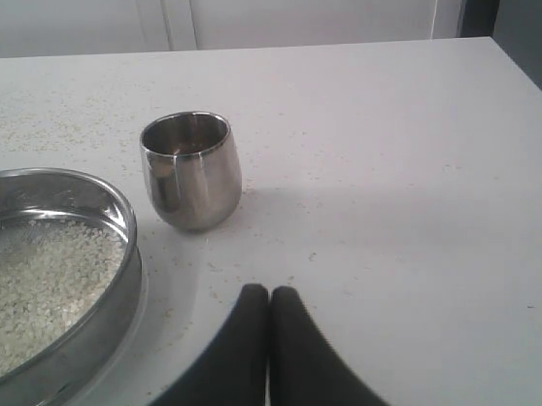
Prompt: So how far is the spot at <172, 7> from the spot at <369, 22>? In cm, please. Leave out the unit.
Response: 39.6

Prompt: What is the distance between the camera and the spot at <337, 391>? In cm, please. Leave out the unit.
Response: 7.4

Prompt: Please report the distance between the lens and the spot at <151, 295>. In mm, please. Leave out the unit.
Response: 344

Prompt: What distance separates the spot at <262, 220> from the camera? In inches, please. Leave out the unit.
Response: 15.7

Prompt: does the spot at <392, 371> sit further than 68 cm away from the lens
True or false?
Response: False

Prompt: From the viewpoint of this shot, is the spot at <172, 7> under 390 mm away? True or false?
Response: False

